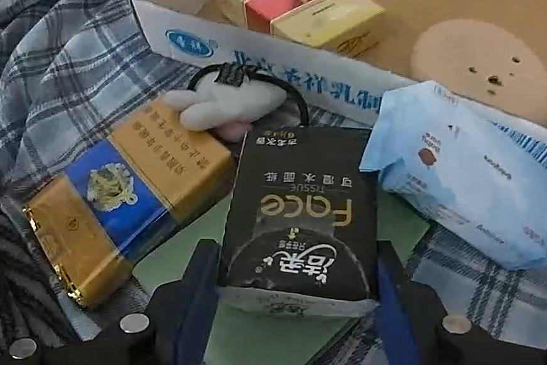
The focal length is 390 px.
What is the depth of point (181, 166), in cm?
14.8
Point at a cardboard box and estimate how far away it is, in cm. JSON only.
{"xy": [229, 49], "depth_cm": 17.9}
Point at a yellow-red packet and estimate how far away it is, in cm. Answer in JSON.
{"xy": [298, 8], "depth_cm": 19.4}
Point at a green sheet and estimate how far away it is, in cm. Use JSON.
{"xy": [273, 354], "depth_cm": 11.4}
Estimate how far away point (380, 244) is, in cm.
11.3
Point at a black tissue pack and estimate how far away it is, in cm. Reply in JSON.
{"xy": [301, 208], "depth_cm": 11.7}
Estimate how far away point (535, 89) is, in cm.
16.7
